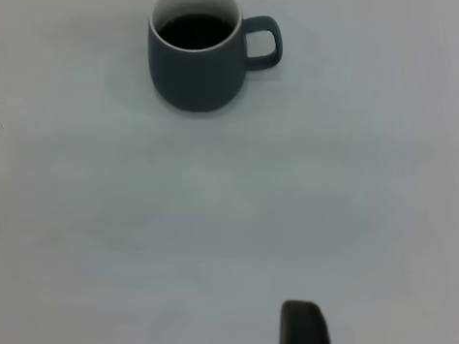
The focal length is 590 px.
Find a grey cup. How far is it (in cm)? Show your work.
Location: (198, 80)
Edges: (153, 82), (240, 14)
Size in pixels = √((240 - 153)² + (82 - 14)²) = 110 px
Real size ≈ 10.8 cm
Depth = focal length × real size / size in pixels = 590 × 10.8 / 110 = 57.9 cm
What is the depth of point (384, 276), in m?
0.50
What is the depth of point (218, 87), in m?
0.56
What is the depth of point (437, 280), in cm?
50.2
